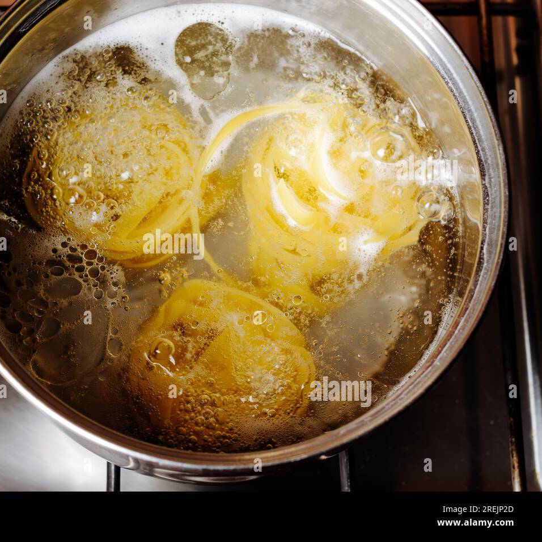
The breadth of the tagliatelle pasta at (321, 194) is about 7.2 centimeters.
From where the picture was taken, the tagliatelle pasta at (321, 194) is about 26.8 centimeters away.
